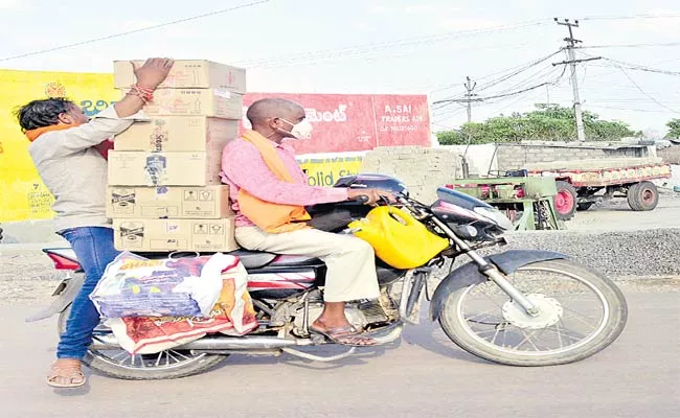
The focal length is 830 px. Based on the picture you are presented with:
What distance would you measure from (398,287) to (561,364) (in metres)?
1.00

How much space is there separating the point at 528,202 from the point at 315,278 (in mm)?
12465

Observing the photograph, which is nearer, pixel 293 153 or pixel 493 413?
pixel 493 413

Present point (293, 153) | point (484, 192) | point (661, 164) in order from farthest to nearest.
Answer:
point (661, 164) > point (484, 192) > point (293, 153)

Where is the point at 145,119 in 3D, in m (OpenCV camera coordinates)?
(-1.04, -0.48, 4.43)

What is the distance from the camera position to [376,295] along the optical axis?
175 inches

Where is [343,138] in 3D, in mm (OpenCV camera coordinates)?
(91, -1747, 20500)

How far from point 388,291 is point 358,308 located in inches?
8.4

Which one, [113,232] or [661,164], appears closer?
[113,232]

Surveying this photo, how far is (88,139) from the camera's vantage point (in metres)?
4.31

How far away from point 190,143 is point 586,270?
2.26m

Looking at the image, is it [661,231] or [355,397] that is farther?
[661,231]

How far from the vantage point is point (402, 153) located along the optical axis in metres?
19.1

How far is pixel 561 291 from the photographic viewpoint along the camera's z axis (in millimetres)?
4852

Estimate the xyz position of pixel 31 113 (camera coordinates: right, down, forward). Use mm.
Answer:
(-1663, -517, 4473)

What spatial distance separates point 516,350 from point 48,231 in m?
13.1

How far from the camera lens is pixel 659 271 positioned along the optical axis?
828cm

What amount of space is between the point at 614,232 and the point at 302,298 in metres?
7.73

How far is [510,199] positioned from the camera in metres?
16.6

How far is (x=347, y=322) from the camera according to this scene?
4.52 metres

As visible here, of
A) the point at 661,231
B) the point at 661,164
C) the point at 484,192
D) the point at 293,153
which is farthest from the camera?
the point at 661,164

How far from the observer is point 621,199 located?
86.6ft

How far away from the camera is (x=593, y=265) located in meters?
8.91
